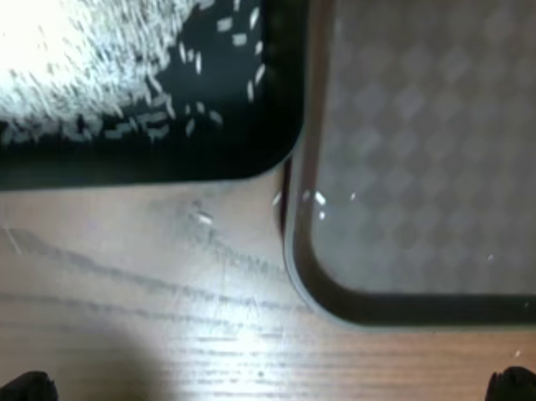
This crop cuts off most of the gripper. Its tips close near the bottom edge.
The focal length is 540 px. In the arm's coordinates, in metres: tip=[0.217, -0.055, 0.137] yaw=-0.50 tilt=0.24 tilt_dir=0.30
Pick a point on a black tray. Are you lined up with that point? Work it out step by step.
Black tray: at (231, 150)
Where the gripper would land: (213, 192)
Gap right in the image ≈ 0.007 m
Gap up in the image ≈ 0.020 m
Image right, in the arm's axes = (cos(yaw), sin(yaw)) = (cos(-0.50), sin(-0.50)) = (0.878, -0.479)
Image up, in the arm's axes = (-sin(yaw), cos(yaw)) = (0.479, 0.878)
Move = gap right × image right + gap up × image up = 0.007 × (0.878, -0.479) + 0.020 × (0.479, 0.878) = (0.016, 0.014) m
Goal = tip + move = (0.217, -0.055) + (0.016, 0.014) = (0.233, -0.041) m
Length of the move = √(0.016² + 0.014²) = 0.021 m
Lined up (within 0.02 m)? 0.021 ≥ 0.02, so no
